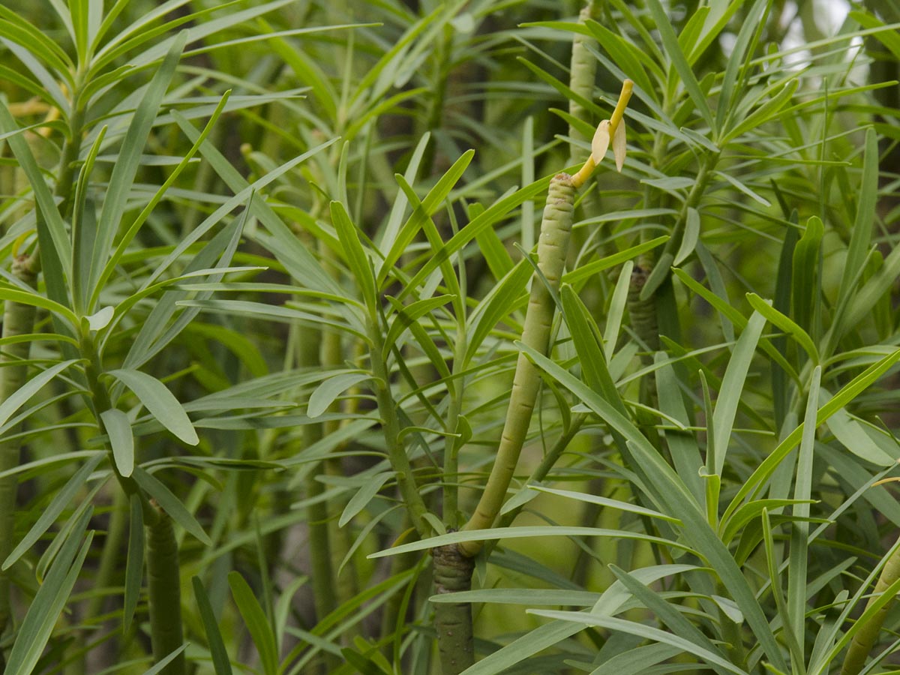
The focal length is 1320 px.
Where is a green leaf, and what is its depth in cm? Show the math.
Location: (519, 535)
Opposite edges: (370, 554), (687, 546)
Size in pixels = sqrt((687 - 370)^2 + (554 - 546)^2) = 317 px
Actual size: about 9.0 cm
Depth = focal length * actual size / size in pixels = 1320 * 9.0 / 317 = 37.5 cm
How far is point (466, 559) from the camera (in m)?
0.44
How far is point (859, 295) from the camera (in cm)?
47.8
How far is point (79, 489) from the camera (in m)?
0.45
